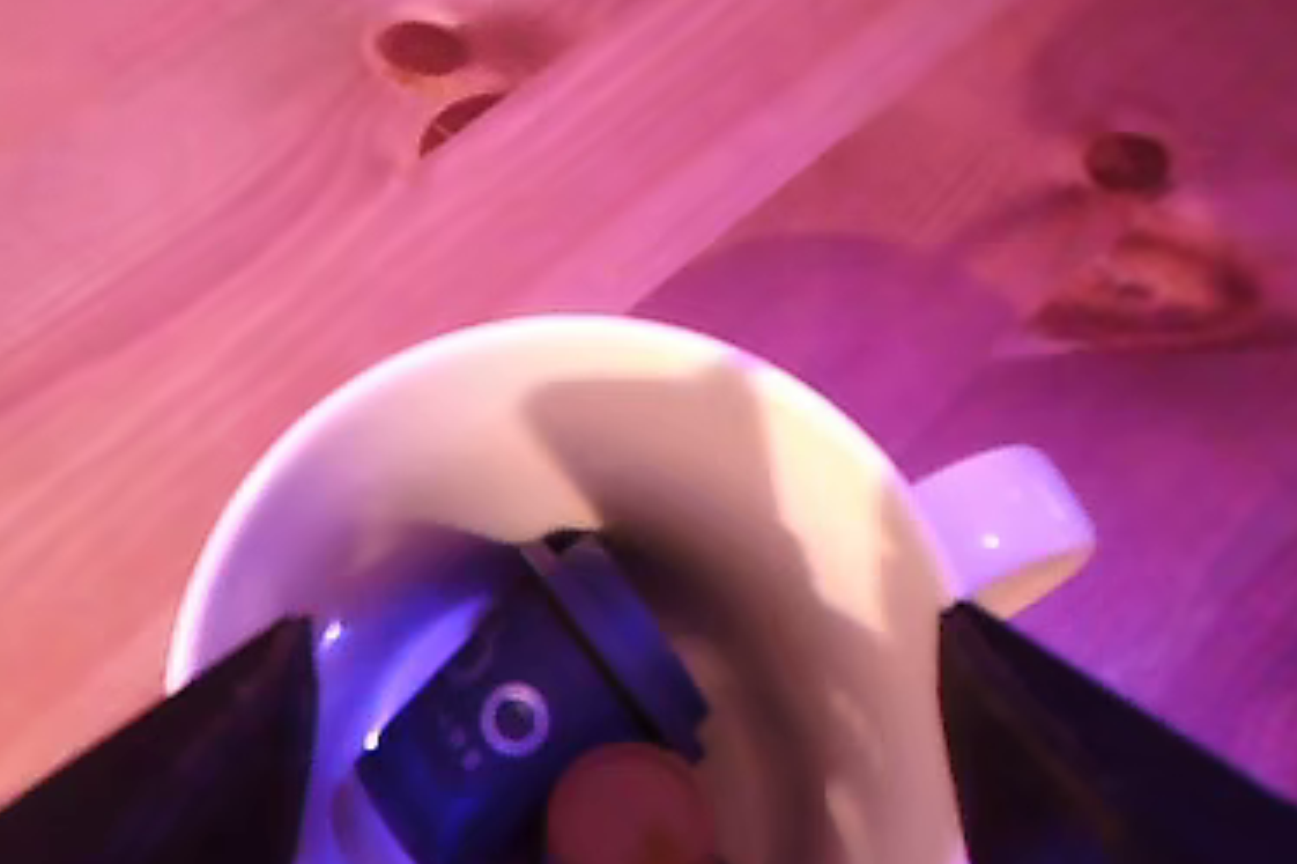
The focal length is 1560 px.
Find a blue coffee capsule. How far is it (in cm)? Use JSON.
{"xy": [567, 671], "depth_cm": 20.1}
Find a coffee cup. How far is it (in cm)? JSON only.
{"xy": [799, 574], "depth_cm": 18.4}
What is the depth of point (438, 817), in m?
0.201
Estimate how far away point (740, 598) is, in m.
0.199
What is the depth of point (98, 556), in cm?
24.1
